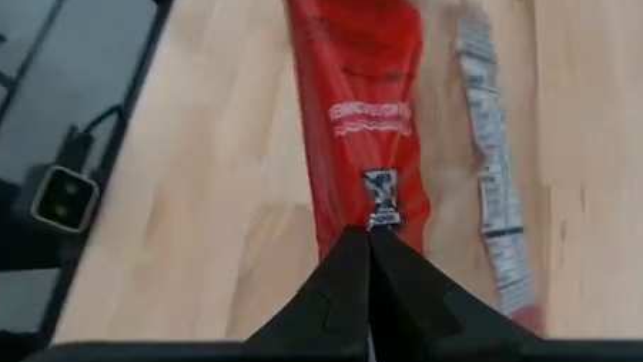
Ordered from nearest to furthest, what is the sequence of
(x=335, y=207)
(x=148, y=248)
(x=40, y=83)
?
(x=335, y=207), (x=148, y=248), (x=40, y=83)

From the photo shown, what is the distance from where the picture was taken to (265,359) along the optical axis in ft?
0.116

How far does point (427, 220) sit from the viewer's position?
11.9cm

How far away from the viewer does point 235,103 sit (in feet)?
1.214

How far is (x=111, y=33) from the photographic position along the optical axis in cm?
48.0

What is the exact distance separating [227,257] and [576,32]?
0.269 m

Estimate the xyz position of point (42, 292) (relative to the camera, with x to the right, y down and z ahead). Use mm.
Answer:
(-217, 87, 361)

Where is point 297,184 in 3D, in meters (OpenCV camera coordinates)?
(-0.017, 0.002, 0.317)

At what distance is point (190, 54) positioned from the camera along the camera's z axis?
0.416m

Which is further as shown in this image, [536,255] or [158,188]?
[158,188]

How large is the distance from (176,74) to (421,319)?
394 mm

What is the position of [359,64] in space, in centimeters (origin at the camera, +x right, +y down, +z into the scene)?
(1.0, -3.0, 11.7)

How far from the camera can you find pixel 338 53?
0.115 m

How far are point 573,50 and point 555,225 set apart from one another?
0.115 m

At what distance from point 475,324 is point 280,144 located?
28.3 cm

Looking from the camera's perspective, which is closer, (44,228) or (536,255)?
(536,255)

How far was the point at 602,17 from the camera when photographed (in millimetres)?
282

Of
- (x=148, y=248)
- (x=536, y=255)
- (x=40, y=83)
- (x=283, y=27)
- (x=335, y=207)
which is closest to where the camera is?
(x=335, y=207)

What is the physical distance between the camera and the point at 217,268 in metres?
0.312

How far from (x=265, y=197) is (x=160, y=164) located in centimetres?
10.7

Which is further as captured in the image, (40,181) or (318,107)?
(40,181)

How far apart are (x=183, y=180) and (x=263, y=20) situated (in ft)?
0.511

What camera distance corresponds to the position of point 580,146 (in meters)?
0.257
